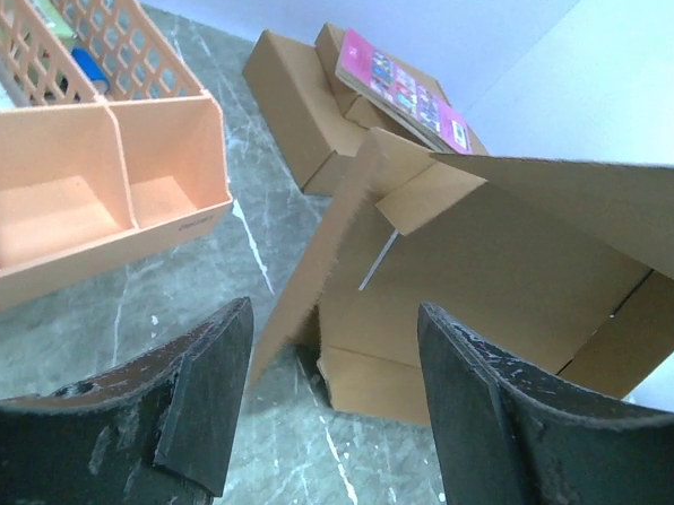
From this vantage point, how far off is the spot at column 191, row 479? ~9.2 cm
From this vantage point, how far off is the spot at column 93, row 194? ~29.2 cm
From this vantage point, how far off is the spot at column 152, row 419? ~7.5 cm
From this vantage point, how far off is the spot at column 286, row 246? ~41.1 cm
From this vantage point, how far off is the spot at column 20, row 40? ~28.4 cm
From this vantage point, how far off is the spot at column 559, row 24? ~81.1 cm
